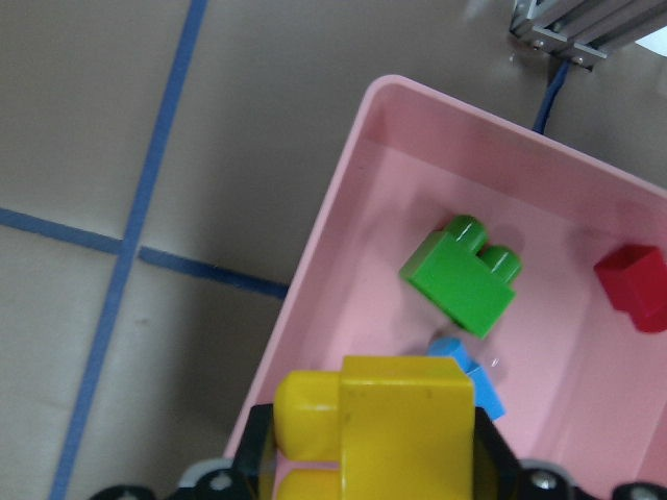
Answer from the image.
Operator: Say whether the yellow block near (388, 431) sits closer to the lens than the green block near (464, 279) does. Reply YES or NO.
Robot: YES
